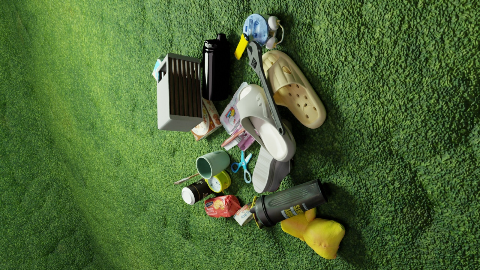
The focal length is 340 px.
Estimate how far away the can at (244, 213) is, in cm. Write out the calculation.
Opposite edges: (234, 218), (251, 203)
Real span across the line of sight ≈ 7.9 cm
Span in the image = √((251 - 234)² + (218 - 203)²) = 23 px
Distance = focal length × real span / span in the image = 340 × 7.9 / 23 = 116.8 cm
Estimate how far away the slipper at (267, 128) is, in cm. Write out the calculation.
Opposite edges: (241, 88), (288, 161)
Real span across the line of sight ≈ 24.3 cm
Span in the image = √((288 - 241)² + (161 - 88)²) = 87 px
Distance = focal length × real span / span in the image = 340 × 24.3 / 87 = 95.0 cm
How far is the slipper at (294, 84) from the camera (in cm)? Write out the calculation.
Opposite edges: (266, 52), (316, 128)
Real span across the line of sight ≈ 24.7 cm
Span in the image = √((316 - 266)² + (128 - 52)²) = 91 px
Distance = focal length × real span / span in the image = 340 × 24.7 / 91 = 92.3 cm
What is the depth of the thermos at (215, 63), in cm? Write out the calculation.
Opposite edges: (217, 33), (217, 101)
Real span across the line of sight ≈ 21.3 cm
Span in the image = 101 - 33 = 68 px
Distance = focal length × real span / span in the image = 340 × 21.3 / 68 = 106.5 cm
